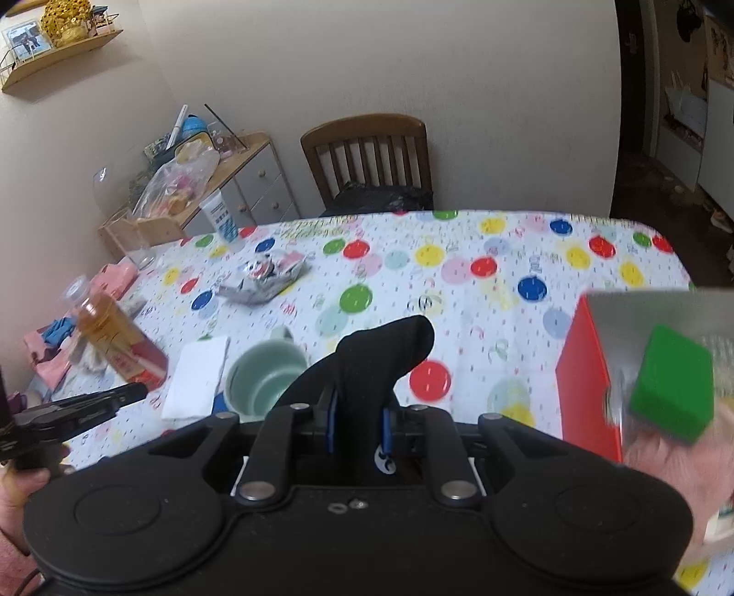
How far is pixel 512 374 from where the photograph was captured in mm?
316

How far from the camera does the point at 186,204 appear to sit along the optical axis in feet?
2.657

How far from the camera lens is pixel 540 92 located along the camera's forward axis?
820mm

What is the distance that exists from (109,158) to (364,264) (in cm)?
97.1

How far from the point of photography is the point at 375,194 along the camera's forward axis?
1.116m

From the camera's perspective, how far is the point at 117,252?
83.5 cm

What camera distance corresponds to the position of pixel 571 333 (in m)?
0.253

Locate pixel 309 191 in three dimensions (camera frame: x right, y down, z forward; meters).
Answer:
(-0.202, -0.482, 1.288)

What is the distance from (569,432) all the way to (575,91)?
1111mm

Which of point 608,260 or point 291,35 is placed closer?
point 608,260

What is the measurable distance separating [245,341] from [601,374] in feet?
1.327

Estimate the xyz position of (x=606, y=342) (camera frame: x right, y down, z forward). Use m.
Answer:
(0.228, 0.027, 0.257)

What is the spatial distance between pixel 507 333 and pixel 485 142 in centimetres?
92.7

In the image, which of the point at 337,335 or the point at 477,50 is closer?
the point at 337,335

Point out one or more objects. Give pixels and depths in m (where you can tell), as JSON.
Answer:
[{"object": "cluttered cabinet", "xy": [220, 174]}, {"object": "green sponge", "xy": [671, 391]}, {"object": "red box", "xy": [585, 375], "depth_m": 0.215}, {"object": "napkin", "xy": [197, 375], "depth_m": 0.414}]

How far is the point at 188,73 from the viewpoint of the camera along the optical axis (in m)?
0.938

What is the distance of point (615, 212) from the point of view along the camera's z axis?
156.9 centimetres

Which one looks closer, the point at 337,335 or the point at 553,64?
the point at 337,335
